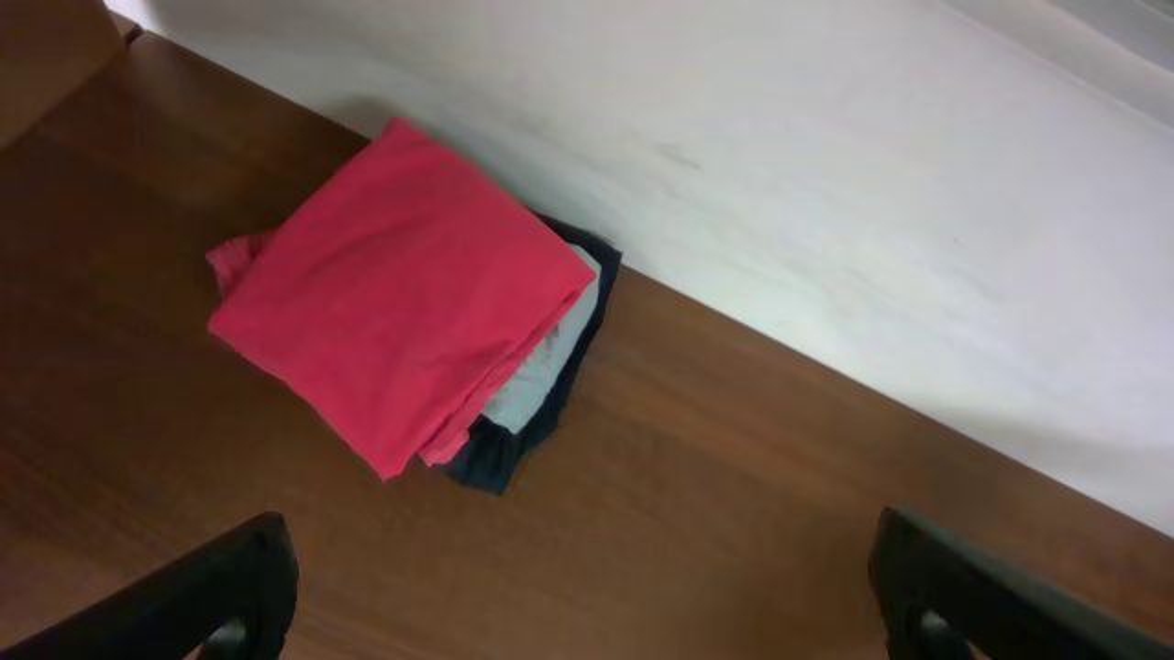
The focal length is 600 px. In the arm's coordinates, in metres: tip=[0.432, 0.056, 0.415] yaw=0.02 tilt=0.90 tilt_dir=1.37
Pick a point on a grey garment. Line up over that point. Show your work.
Grey garment: pixel (536, 384)
Going straight down, the gripper lands at: (441, 580)
Gap right in the picture ~ 0.056 m
Gap up in the picture ~ 0.147 m
Picture right, in the arm's axes = (cos(yaw), sin(yaw)) = (cos(0.02), sin(0.02)) = (1.000, 0.020)
Picture up, in the arm's axes = (-sin(yaw), cos(yaw)) = (-0.020, 1.000)
Move = gap right * picture right + gap up * picture up = 0.056 * (1.000, 0.020) + 0.147 * (-0.020, 1.000) = (0.053, 0.148) m
New position = tip + move = (0.432, 0.056) + (0.053, 0.148) = (0.485, 0.204) m
Length of the move = sqrt(0.053**2 + 0.148**2) = 0.157 m
Lined up already (within 0.02 m)? 0.157 >= 0.02, so no
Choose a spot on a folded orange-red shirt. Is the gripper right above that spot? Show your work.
Folded orange-red shirt: pixel (406, 285)
Going straight down, the gripper lands at: (441, 580)
Gap right in the picture ~ -0.053 m
Gap up in the picture ~ 0.204 m
Picture right, in the arm's axes = (cos(yaw), sin(yaw)) = (cos(0.02), sin(0.02)) = (1.000, 0.020)
Picture up, in the arm's axes = (-sin(yaw), cos(yaw)) = (-0.020, 1.000)
Move = gap right * picture right + gap up * picture up = -0.053 * (1.000, 0.020) + 0.204 * (-0.020, 1.000) = (-0.057, 0.203) m
New position = tip + move = (0.432, 0.056) + (-0.057, 0.203) = (0.375, 0.259) m
Length of the move = sqrt((-0.057)**2 + 0.203**2) = 0.211 m
Lined up (within 0.02 m)? 0.211 >= 0.02, so no
